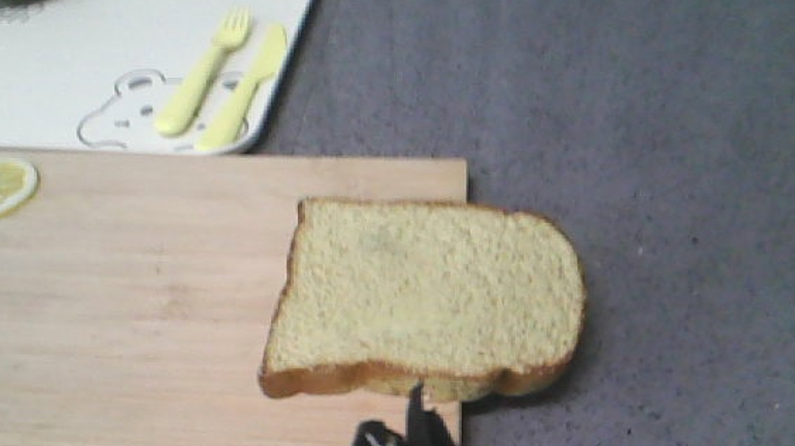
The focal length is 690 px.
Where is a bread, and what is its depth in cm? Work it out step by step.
Location: (458, 298)
Edges: (280, 297), (584, 305)
Span in the image = sqrt((584 - 280)^2 + (305 - 297)^2) = 304 px
Actual span ≈ 13.9 cm
Distance from the camera = focal length * actual span / span in the image = 690 * 13.9 / 304 = 31.5 cm
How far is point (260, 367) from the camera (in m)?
0.321
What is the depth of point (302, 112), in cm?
47.8
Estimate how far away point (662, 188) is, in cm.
40.8
